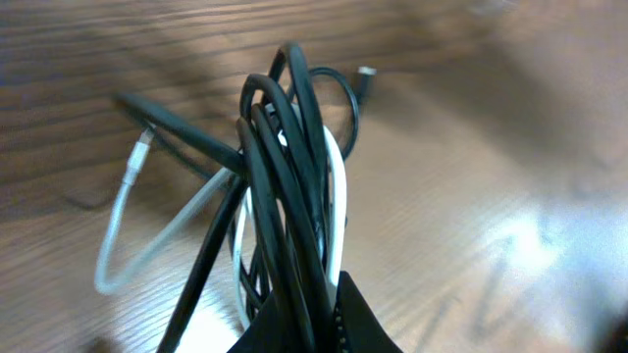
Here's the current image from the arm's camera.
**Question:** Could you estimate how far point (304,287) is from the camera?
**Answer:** 6.5 cm

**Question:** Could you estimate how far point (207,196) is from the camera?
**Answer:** 18.7 cm

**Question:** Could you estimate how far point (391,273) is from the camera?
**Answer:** 24.7 cm

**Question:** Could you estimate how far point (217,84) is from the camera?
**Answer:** 20.5 cm

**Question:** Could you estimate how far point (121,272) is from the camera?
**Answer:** 16.7 cm

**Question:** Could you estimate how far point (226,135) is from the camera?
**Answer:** 20.3 cm

